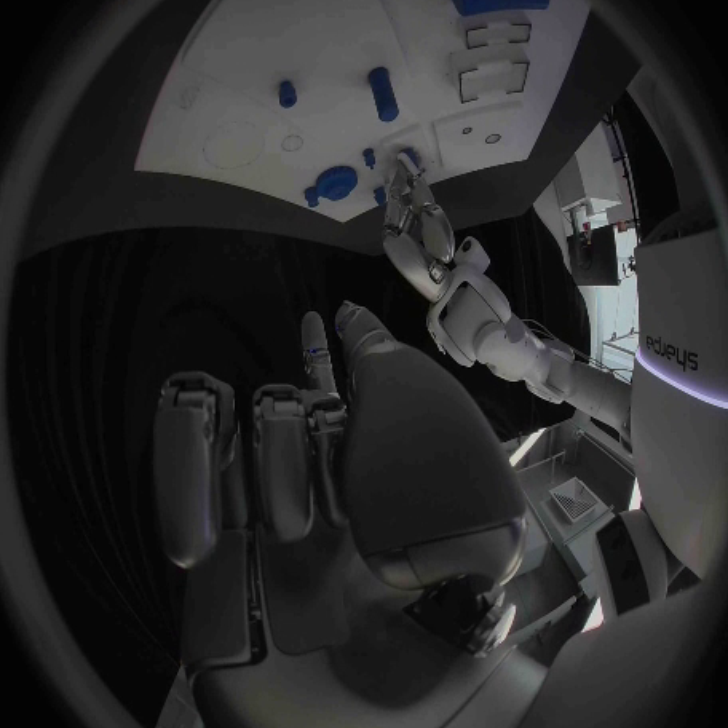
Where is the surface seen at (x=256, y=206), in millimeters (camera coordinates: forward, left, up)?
(273, 166, 194)

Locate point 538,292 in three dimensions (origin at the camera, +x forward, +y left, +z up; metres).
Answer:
(1.109, -1.151, 0.380)

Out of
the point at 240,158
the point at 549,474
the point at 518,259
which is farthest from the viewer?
the point at 549,474

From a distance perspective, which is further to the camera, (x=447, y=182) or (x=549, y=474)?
(x=549, y=474)

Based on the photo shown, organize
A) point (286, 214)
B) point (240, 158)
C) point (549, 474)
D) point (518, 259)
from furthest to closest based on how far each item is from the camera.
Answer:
1. point (549, 474)
2. point (518, 259)
3. point (286, 214)
4. point (240, 158)

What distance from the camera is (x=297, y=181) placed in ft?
0.816

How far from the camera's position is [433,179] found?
317 millimetres

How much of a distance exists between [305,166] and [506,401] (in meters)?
1.348

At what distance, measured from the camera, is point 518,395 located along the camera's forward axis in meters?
1.111

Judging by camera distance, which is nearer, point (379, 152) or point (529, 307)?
point (379, 152)

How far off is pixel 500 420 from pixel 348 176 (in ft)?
4.348

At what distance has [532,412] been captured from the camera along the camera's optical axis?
1135 millimetres

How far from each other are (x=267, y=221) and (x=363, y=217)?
0.221 meters

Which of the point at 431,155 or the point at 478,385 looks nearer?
the point at 431,155

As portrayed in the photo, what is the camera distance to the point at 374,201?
378 mm

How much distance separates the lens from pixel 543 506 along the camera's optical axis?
179.9cm

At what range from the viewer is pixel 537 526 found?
5.477ft

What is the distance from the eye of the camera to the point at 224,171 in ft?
0.570

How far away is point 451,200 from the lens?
42.8 cm

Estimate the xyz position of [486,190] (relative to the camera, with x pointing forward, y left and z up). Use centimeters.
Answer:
(38.1, -27.6, 31.6)

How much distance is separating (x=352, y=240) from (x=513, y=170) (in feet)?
1.461

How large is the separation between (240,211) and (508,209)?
70.1 centimetres

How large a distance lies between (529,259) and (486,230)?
14.22 inches
